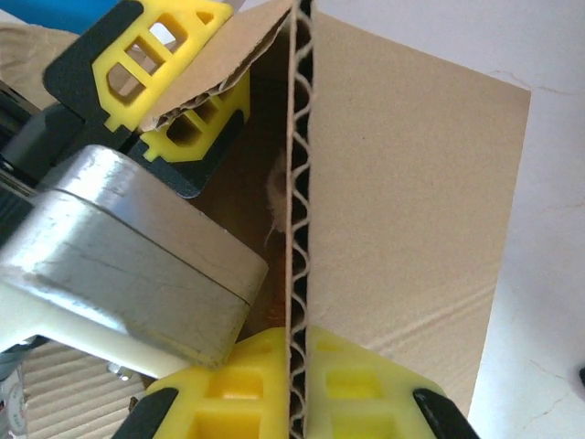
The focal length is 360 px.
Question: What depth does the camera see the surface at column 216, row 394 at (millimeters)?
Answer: Roughly 70 millimeters from the viewpoint.

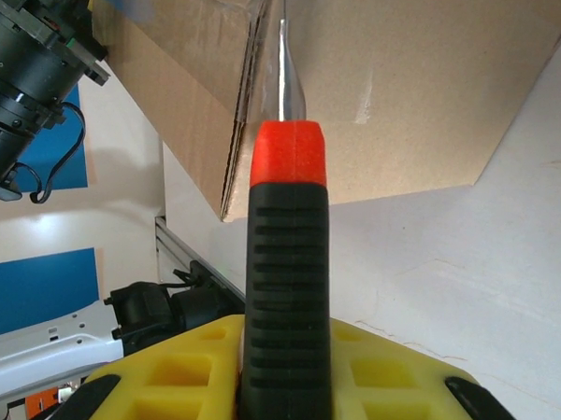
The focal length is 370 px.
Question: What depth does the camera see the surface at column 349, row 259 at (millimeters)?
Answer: Roughly 314 millimeters from the viewpoint.

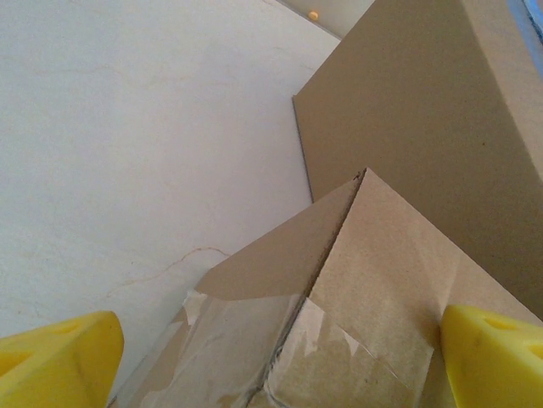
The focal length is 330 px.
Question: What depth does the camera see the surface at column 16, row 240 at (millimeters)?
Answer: Roughly 179 millimeters from the viewpoint.

